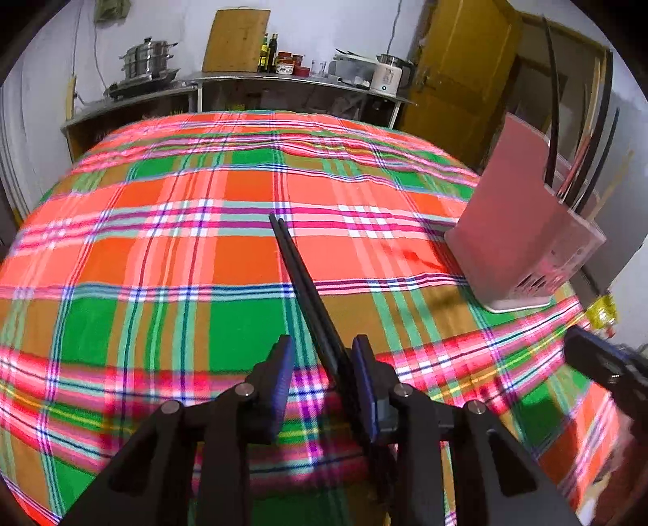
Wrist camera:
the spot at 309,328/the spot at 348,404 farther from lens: spot at 309,328
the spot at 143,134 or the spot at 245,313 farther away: spot at 143,134
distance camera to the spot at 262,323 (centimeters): 13.3
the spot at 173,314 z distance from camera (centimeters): 12.3
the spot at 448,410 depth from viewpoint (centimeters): 7.0
